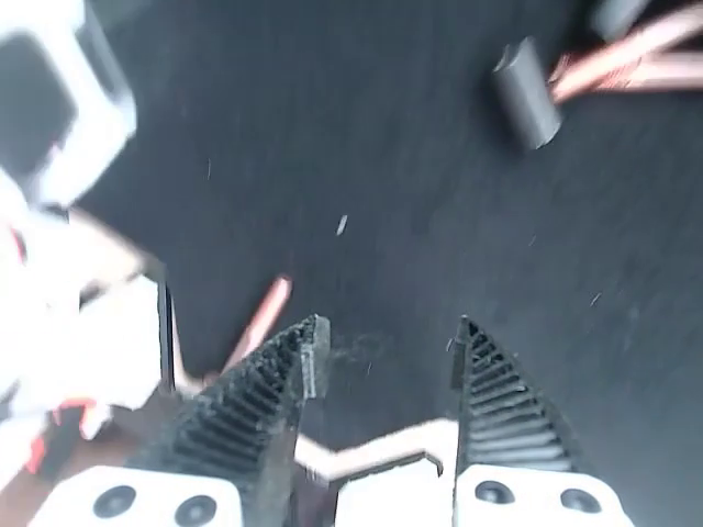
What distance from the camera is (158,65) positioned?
231mm

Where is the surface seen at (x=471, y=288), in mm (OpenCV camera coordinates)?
(64, 17, 253)

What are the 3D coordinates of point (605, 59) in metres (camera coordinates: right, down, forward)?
(0.107, -0.081, 0.206)

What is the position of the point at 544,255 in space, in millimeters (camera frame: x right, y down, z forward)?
(97, 0, 244)

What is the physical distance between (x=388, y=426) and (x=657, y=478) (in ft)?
0.501

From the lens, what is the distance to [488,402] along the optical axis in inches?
3.83

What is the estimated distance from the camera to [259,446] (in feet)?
0.292

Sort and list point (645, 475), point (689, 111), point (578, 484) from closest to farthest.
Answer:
point (578, 484) → point (689, 111) → point (645, 475)

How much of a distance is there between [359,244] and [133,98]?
0.128 m

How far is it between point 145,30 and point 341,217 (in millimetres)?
123

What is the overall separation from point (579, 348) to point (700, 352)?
0.059 m

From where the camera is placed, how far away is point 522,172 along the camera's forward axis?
234mm

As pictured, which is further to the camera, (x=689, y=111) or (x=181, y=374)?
(x=181, y=374)

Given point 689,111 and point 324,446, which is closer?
point 689,111

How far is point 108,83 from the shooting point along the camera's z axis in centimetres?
23.6

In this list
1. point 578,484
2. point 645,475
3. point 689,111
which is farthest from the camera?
point 645,475

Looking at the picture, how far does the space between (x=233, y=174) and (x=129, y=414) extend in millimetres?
164

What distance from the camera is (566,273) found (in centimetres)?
24.6

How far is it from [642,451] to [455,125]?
20.6cm

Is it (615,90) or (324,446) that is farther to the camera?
(324,446)

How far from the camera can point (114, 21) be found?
0.742ft

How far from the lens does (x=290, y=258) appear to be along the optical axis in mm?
257

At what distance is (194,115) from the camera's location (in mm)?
237
